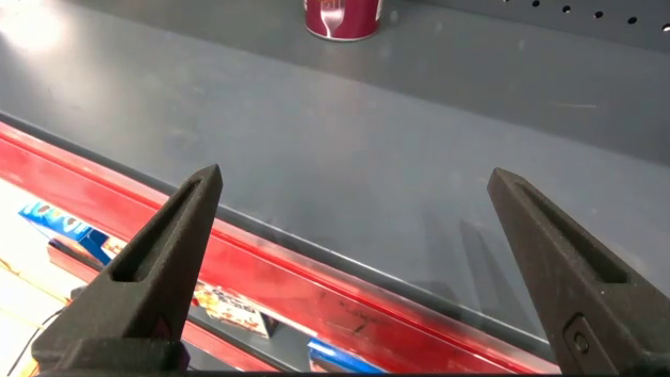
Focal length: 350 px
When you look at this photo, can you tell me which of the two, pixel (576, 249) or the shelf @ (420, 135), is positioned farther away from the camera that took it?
The shelf @ (420, 135), it's more distant.
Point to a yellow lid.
No yellow lid in view, so I can't say.
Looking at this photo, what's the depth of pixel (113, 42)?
That's 264 mm.
